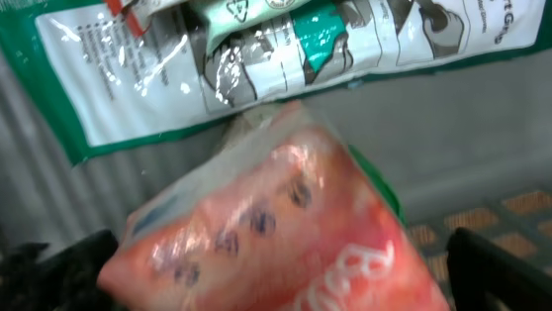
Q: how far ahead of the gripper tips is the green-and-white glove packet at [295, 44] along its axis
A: Approx. 8.1 cm.
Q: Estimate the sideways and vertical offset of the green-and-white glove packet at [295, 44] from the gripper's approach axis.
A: Right by 0.5 cm; up by 4.4 cm.
